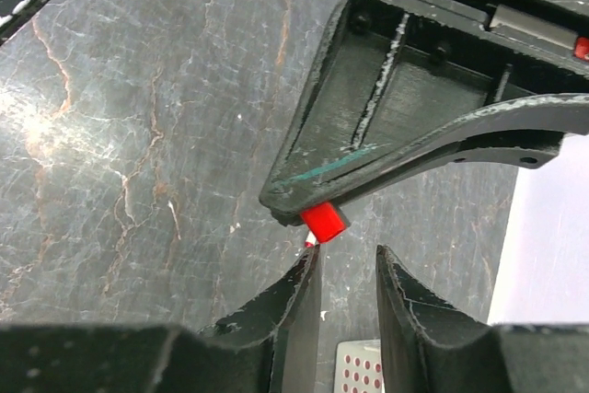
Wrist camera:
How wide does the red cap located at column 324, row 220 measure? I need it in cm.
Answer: It measures about 1.2 cm.
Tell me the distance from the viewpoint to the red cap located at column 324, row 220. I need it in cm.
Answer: Its depth is about 14.3 cm.
